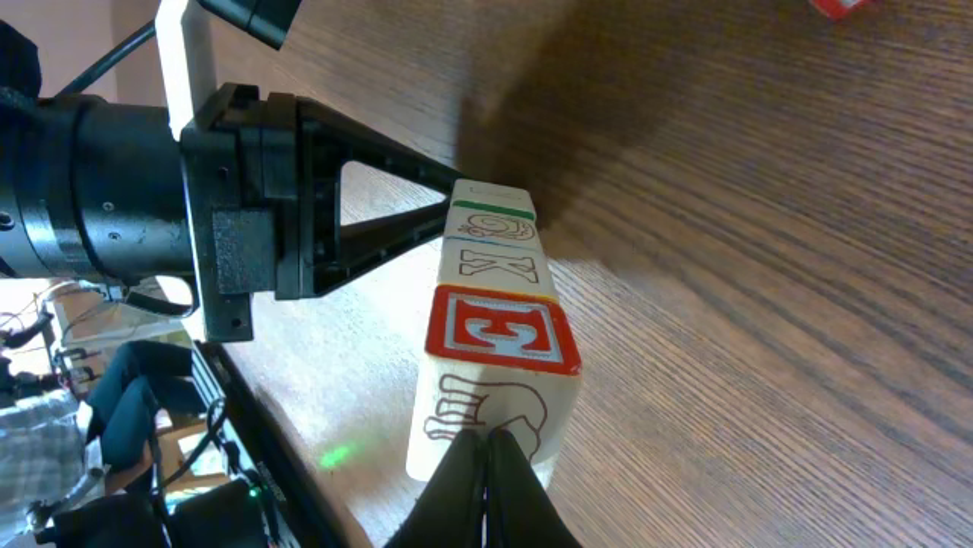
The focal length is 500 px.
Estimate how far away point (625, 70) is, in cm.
16.2
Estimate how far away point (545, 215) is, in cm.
19.4
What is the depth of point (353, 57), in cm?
26.7
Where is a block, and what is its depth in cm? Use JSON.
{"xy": [478, 265], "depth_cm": 12.0}
